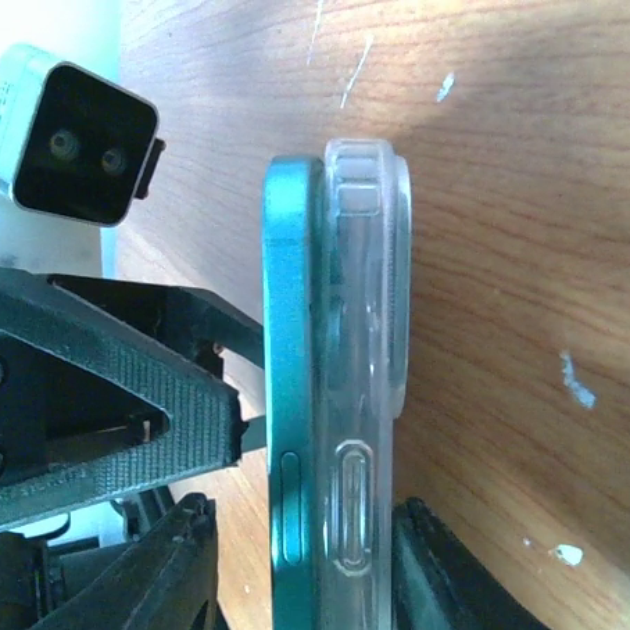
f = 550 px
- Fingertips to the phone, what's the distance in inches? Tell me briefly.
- The gap from the gripper tips to the phone is around 2.1 inches.
